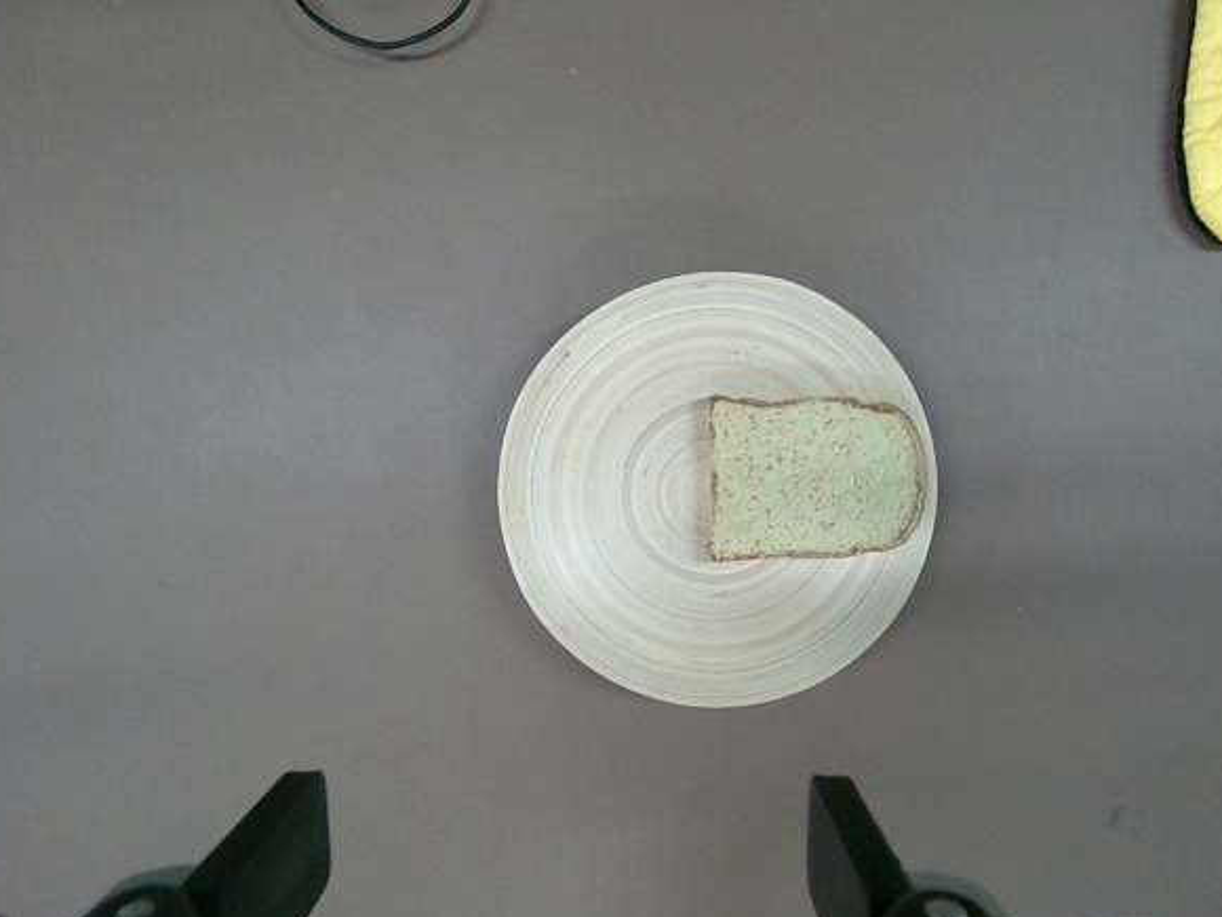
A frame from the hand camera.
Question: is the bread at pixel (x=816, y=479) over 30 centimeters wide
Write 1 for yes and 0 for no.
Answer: 0

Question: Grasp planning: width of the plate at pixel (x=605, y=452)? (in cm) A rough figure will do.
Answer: about 30 centimeters

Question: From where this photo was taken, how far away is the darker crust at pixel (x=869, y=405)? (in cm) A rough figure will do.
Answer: about 55 centimeters

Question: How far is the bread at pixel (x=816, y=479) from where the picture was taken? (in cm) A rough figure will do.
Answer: about 56 centimeters

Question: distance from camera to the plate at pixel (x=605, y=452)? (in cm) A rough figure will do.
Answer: about 59 centimeters

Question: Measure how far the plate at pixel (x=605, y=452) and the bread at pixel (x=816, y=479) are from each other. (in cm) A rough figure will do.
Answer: about 15 centimeters

